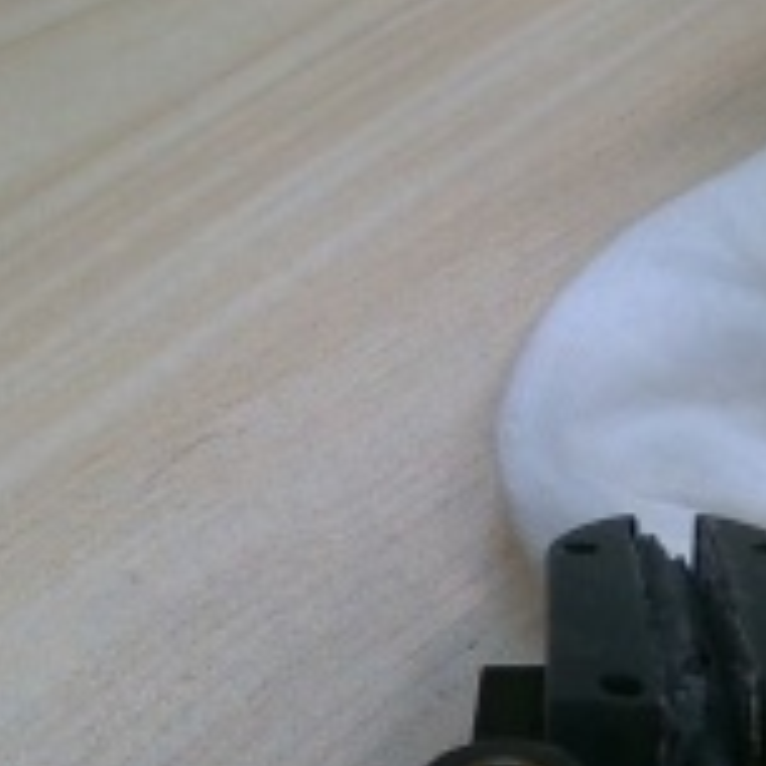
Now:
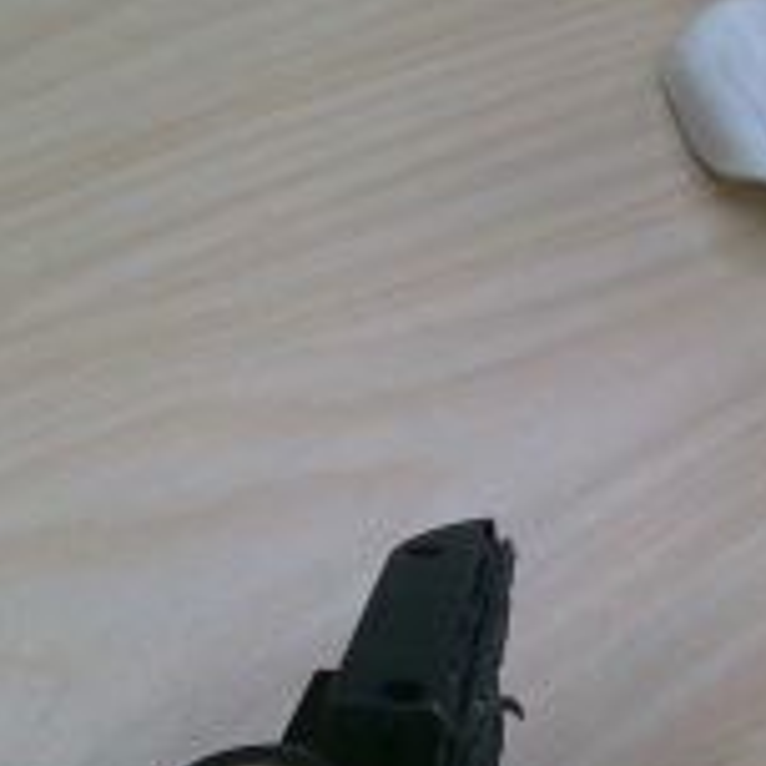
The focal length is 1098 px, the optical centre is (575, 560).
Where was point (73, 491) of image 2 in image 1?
out of view
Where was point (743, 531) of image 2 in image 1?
[236, 202]
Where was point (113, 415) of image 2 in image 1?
out of view
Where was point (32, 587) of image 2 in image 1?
out of view
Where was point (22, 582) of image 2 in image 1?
out of view
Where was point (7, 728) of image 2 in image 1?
out of view
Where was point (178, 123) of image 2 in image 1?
out of view
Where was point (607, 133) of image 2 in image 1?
out of view
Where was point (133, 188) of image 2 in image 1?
out of view
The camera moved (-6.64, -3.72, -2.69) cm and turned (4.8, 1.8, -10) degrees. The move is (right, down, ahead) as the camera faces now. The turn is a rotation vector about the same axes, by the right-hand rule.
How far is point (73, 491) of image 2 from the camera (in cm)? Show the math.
Match in image 1: out of view, so can't triangulate
Depth ≈ 15.2 cm
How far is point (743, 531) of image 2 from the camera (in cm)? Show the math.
Match in image 1: (236, 202)
Lens distortion: small
With the camera's turn undone = (236, 202) rotated by (-4.8, -1.8, 10) degrees = (266, 243)
Parallax in x = 266 - 743 = -477 px
Pixels from centre = 266 - 575 = -309 px
Depth = (focal length * move right - pixels from centre * move ahead) / parallax = (1098 * (-6.64) - (-309) * (-2.69)) / (-477) = (-7290.72 - 831.21) / (-477) = -8121.93 / (-477) = 17.0 cm
